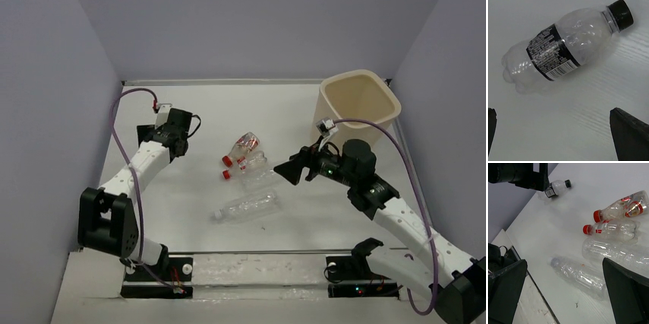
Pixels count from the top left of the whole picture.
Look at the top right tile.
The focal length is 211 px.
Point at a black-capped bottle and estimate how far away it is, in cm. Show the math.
Pixel: (558, 50)
Opposite edges: (555, 23), (579, 66)
Span in pixels = √((579 − 555)² + (66 − 23)²) = 49 px
Real span ≈ 5.5 cm
Depth = focal length × real span ÷ span in pixels = 211 × 5.5 ÷ 49 = 23.7 cm
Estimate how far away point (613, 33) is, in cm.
23.4
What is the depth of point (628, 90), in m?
0.25
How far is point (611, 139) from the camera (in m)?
0.26
